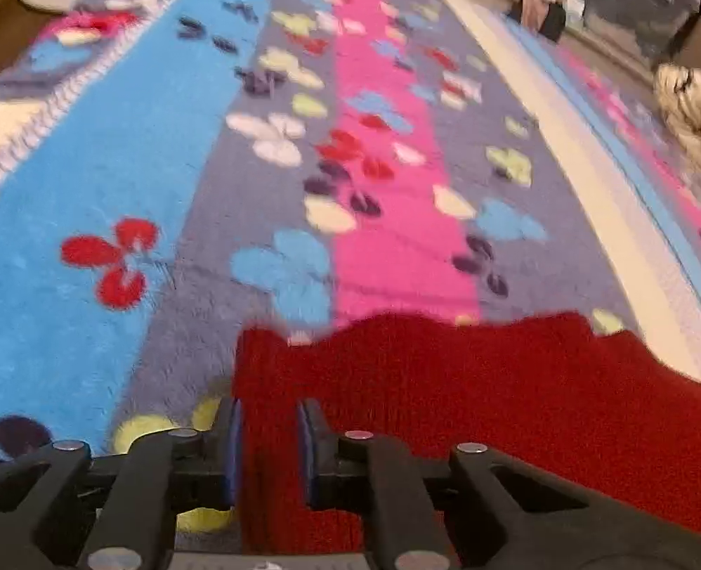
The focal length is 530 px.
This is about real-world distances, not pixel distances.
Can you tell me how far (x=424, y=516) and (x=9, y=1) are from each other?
80.26 inches

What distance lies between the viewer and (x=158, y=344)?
23.8 cm

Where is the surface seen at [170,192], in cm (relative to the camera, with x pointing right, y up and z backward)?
(-11.3, 5.9, -31.4)

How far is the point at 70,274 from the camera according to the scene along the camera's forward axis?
240 mm

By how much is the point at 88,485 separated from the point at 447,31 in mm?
1036

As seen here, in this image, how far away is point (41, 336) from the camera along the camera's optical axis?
0.689 feet

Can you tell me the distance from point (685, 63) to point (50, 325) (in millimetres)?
2629

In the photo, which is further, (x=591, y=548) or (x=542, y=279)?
(x=542, y=279)

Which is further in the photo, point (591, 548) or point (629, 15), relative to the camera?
point (629, 15)

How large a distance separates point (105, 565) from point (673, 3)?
8.498 feet

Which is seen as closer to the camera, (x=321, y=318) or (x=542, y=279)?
(x=321, y=318)

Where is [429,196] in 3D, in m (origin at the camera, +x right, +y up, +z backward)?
(0.070, 0.077, -0.451)

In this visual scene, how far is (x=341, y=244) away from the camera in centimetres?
35.4

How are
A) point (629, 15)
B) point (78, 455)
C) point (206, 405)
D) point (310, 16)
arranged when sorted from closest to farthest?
point (78, 455) < point (206, 405) < point (310, 16) < point (629, 15)

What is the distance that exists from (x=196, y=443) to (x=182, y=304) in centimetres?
17.2

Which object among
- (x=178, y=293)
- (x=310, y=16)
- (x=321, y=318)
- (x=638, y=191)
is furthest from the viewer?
(x=638, y=191)

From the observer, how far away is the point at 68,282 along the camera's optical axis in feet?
0.774

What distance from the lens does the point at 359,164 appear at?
17.27 inches

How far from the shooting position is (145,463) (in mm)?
84

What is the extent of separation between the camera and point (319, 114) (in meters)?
0.474

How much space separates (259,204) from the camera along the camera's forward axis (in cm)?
34.5

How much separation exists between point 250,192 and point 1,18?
5.318ft

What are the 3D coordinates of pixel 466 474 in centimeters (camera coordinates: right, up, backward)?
(2.2, -3.4, -8.9)
